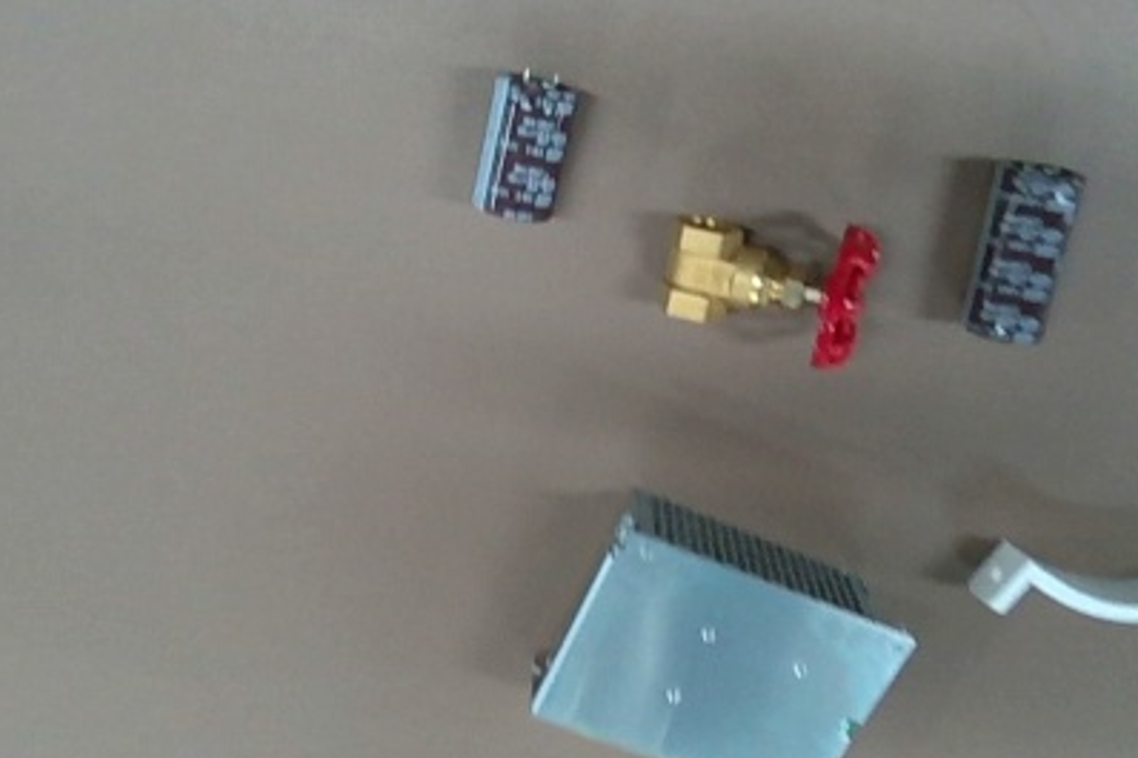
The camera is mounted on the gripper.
Q1. If I poke the dark striped electrolytic capacitor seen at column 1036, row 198 on its right side, will it slide toward the centre of the photo?
A1. Yes

Q2. If you covered the left half of this photo with your hand, would most of the dark striped electrolytic capacitor still be visible?
A2. Yes

